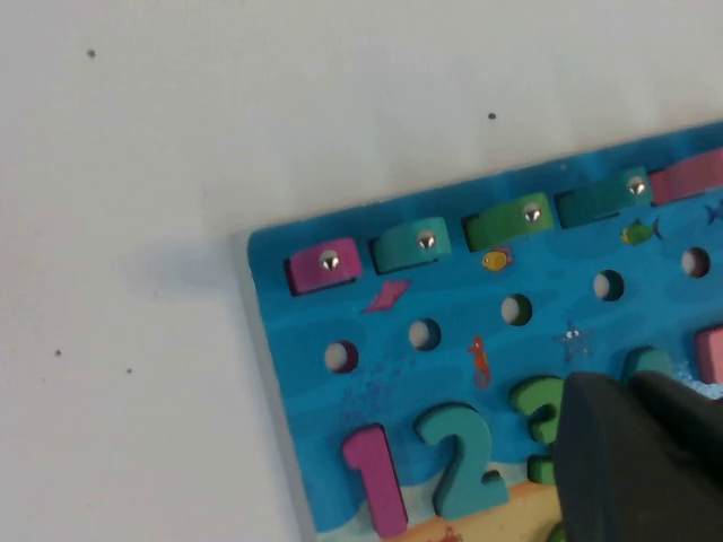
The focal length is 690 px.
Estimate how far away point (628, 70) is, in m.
0.292
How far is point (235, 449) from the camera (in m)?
0.258
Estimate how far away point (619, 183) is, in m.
0.250
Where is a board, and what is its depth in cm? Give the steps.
Position in the image: (430, 316)
Opposite edges: (482, 179), (553, 482)
Size in the image = sqrt((553 - 482)**2 + (482 - 179)**2) = 311 px
Actual size ~ 12.0 cm
Distance from the camera = focal length * actual size / size in the image = 690 * 12.0 / 311 = 26.6 cm
